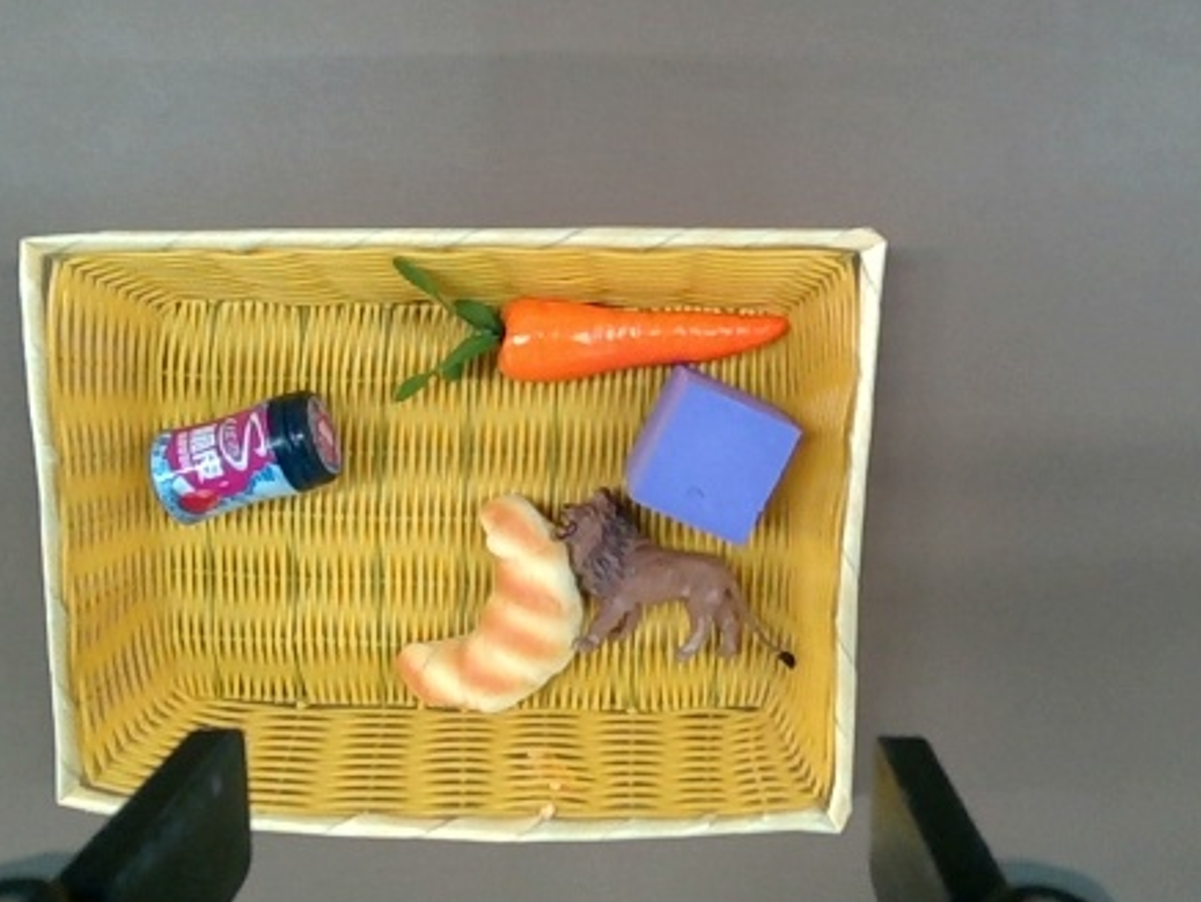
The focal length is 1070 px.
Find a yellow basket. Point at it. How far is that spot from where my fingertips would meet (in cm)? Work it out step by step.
Where the fingertips would meet: at (571, 760), depth ≈ 16.4 cm
Yellow basket: at (259, 617), depth ≈ 56.5 cm
Forward = object depth - fingertip depth = 56.5 - 16.4 = 40.1 cm
Right of the fingertips ≈ -19.3 cm
Down from the fingertips ≈ 7.1 cm
Straight-line distance = √(forward² + right² + down²) = √(40.1² + (-19.3)² + 7.1²) = 45.1 cm
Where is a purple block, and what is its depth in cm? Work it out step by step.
Location: (710, 452)
Edges: (644, 424), (772, 488)
Span in the image = √((772 - 644)² + (488 - 424)²) = 143 px
True span ≈ 6.7 cm
Distance = focal length × true span / span in the image = 1070 × 6.7 / 143 = 50.1 cm
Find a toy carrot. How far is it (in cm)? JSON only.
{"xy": [545, 339], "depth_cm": 51.0}
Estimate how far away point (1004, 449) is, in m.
0.558
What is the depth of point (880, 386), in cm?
55.3
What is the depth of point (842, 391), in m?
0.500
